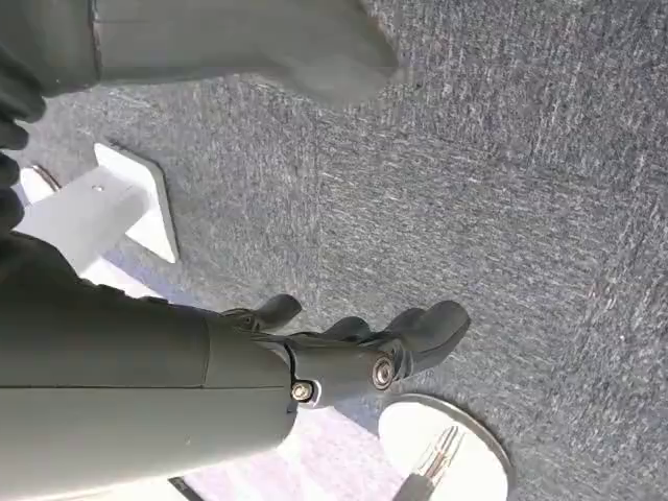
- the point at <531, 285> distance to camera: 36.8 centimetres
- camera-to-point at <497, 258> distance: 37.5 centimetres
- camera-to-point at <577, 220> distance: 32.1 centimetres
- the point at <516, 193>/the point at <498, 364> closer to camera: The point at <516, 193>
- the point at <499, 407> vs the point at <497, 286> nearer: The point at <497, 286>
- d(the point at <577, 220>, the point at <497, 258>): 7.2 centimetres
